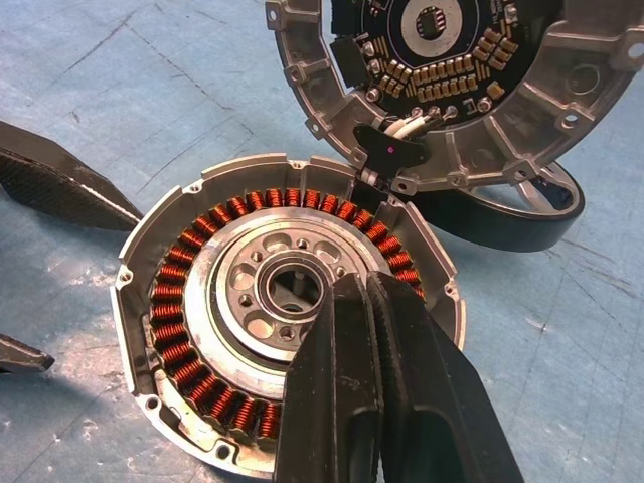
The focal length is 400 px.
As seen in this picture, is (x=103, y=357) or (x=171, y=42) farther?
(x=171, y=42)

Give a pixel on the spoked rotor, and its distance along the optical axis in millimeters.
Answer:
[240,292], 108 millimeters

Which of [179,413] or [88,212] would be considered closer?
[179,413]

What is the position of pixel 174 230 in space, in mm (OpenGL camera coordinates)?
(-44, 4, -123)

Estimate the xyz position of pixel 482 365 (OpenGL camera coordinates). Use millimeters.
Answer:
(58, -43, -137)

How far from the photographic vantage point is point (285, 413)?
60 millimetres

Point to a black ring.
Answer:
[502, 215]

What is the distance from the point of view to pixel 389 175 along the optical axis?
4.97 inches

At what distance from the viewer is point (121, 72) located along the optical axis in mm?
198

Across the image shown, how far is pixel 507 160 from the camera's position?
0.106m

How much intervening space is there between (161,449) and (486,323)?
0.116 meters

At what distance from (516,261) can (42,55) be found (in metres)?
0.245

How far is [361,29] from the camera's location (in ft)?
0.363

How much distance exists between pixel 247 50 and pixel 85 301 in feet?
0.514

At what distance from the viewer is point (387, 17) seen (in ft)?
0.345

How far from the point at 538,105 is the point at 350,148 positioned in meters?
0.056

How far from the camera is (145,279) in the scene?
0.113 m

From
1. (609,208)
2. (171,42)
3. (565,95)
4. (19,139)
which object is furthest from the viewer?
(171,42)

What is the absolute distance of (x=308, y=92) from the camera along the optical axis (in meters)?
0.126
